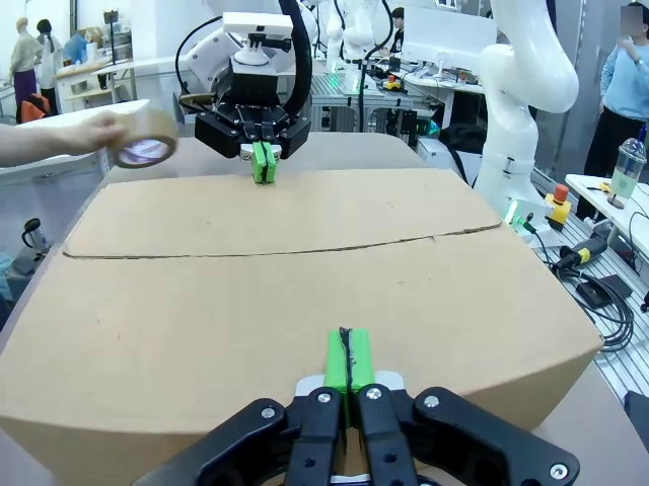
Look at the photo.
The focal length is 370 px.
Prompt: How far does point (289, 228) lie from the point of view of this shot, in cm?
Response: 25.9 centimeters

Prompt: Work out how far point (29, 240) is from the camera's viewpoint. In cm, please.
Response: 108.3 centimeters

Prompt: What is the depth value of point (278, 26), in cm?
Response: 34.4 centimeters

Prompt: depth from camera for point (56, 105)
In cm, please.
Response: 338.1 centimeters

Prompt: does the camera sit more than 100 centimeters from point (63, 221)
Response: Yes

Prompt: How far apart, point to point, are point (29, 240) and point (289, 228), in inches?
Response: 53.9 inches

